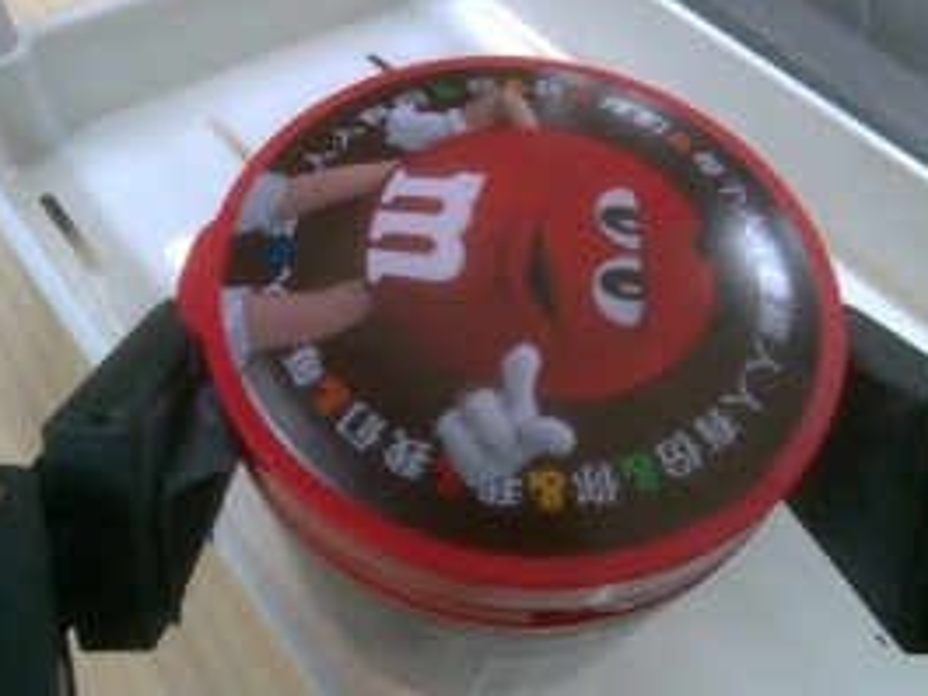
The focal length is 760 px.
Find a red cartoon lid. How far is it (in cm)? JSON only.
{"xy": [513, 302], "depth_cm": 7.7}
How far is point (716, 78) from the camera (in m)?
0.24
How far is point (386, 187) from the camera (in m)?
0.09
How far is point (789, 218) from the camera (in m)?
0.09
